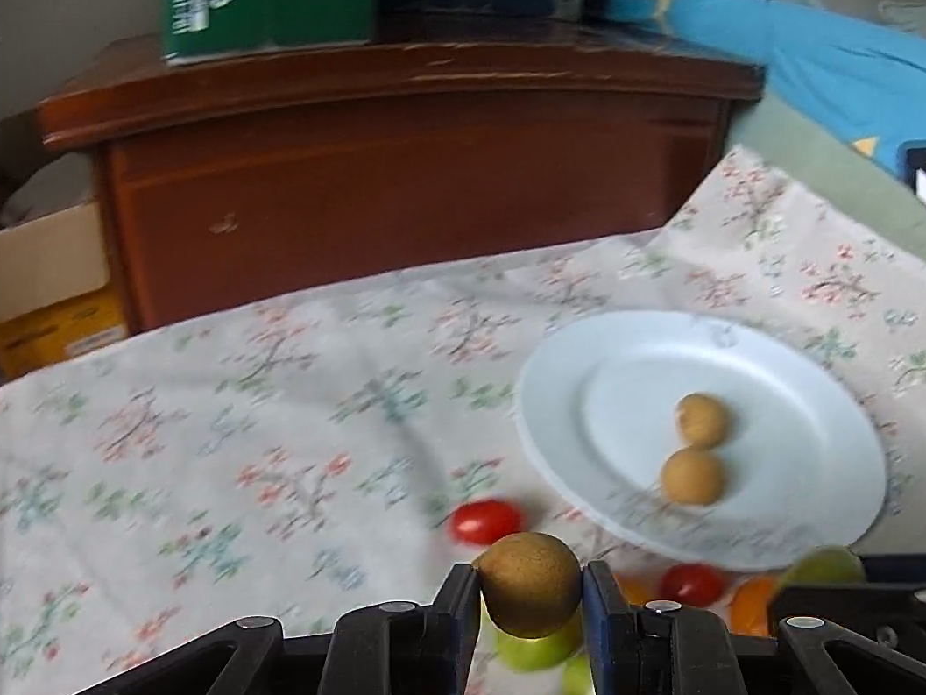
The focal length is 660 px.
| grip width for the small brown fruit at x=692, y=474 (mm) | 30 |
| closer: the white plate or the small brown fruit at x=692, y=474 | small brown fruit |
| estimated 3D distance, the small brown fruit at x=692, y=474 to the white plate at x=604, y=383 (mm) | 98 |
